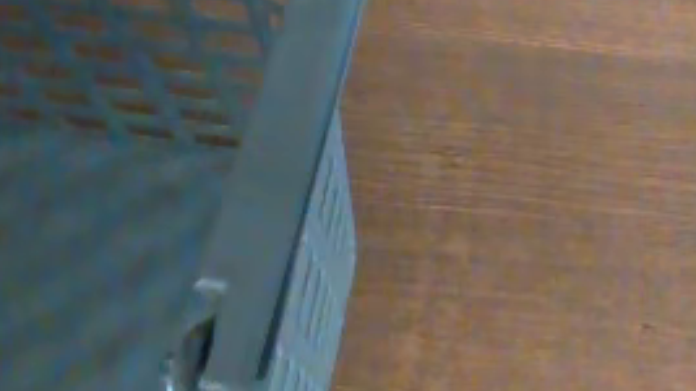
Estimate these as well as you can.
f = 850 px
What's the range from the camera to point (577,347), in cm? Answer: 42 cm.
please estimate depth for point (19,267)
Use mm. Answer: 481 mm.
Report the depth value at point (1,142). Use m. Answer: 0.50 m.
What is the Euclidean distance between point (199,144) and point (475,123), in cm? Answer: 15 cm.
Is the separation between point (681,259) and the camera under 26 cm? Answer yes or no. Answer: No.
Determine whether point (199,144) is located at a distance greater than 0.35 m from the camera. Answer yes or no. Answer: Yes.
